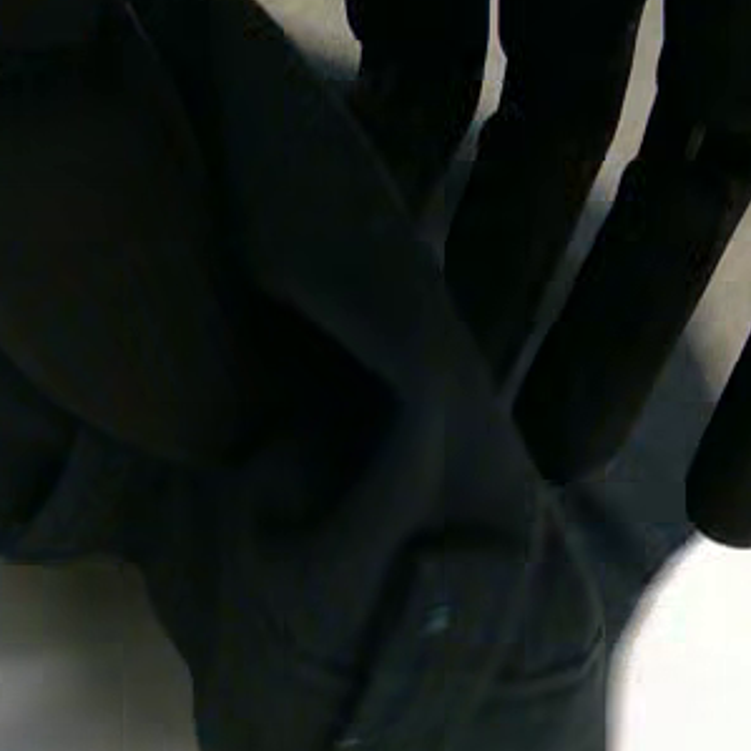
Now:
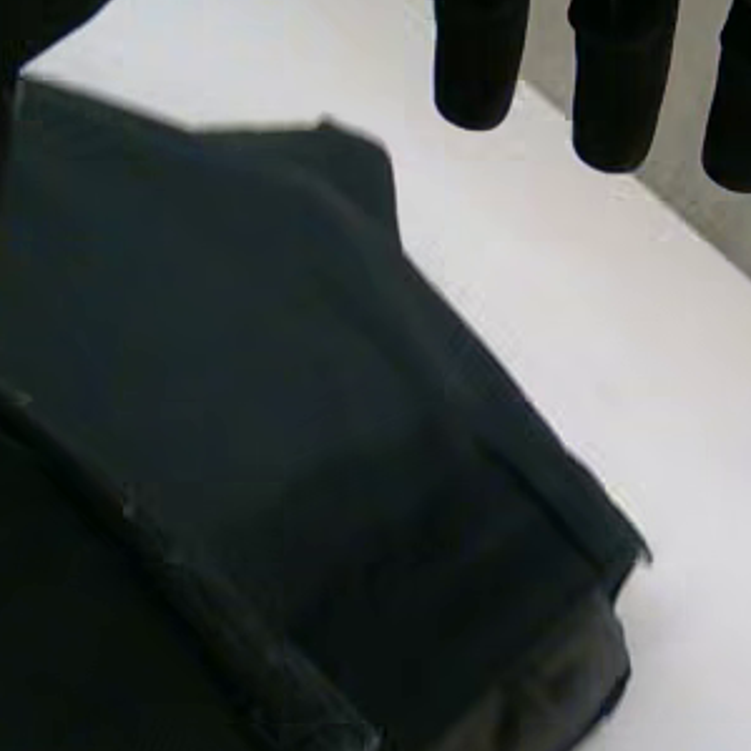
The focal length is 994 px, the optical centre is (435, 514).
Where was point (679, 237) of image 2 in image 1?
hidden
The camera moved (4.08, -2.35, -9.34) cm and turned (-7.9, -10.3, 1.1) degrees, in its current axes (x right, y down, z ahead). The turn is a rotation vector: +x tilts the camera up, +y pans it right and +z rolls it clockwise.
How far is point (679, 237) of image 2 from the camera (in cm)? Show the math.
Match in image 1: hidden, so can't triangulate
Depth by eye ≈ 64.9 cm
